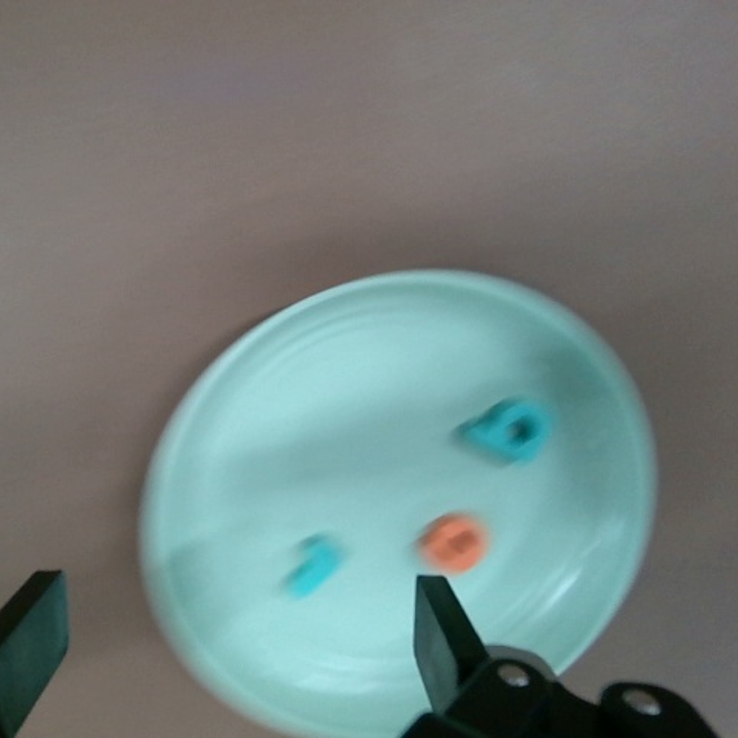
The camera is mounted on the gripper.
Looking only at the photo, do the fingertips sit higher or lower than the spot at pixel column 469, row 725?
Higher

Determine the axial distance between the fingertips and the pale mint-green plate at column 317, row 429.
81 millimeters

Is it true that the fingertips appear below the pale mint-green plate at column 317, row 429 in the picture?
Yes

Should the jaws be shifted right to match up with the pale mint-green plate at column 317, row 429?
Yes

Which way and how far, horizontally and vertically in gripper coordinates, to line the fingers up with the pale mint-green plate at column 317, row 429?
Right: 25 millimeters, then up: 27 millimeters

